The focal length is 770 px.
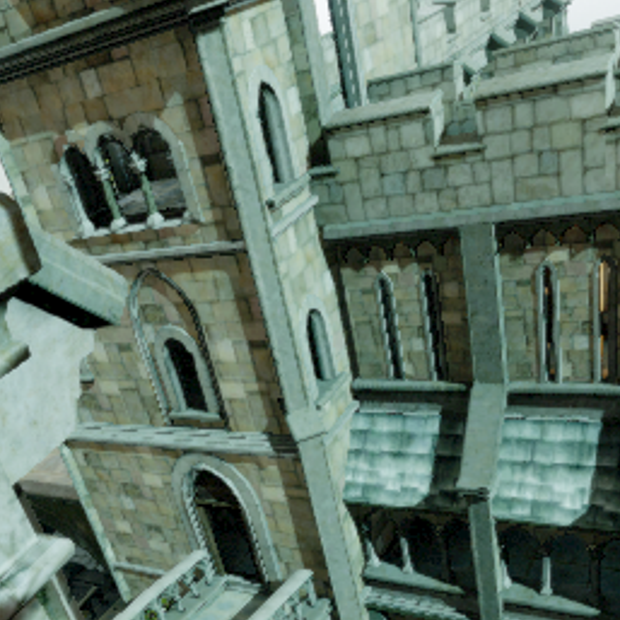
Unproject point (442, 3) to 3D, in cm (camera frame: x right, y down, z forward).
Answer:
(331, -787, 2434)

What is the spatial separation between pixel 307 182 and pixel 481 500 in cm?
743

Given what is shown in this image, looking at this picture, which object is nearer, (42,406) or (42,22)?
(42,406)

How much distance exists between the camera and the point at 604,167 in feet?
47.7

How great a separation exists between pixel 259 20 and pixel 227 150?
2.51 meters

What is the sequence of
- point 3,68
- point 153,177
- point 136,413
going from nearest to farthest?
1. point 3,68
2. point 136,413
3. point 153,177

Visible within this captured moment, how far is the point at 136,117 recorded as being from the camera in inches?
595

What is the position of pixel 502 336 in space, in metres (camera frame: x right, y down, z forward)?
(3.74, 0.69, 16.46)

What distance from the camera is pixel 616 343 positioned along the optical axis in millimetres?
15730

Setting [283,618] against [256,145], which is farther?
[283,618]

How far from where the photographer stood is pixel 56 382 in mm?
1972

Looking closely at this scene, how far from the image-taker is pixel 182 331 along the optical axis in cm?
1690

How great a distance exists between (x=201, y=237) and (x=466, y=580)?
10003 mm

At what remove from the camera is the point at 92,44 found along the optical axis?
48.3ft

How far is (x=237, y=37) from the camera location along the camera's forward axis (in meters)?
14.7

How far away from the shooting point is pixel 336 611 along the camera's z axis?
58.9 ft

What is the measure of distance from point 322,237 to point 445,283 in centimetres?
274

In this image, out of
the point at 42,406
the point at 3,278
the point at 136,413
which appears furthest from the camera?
the point at 136,413

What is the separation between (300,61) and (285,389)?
20.3 ft

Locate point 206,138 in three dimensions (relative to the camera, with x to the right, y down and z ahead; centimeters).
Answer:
(-194, -290, 1472)

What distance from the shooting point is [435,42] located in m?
23.1

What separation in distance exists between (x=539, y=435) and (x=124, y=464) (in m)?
9.91
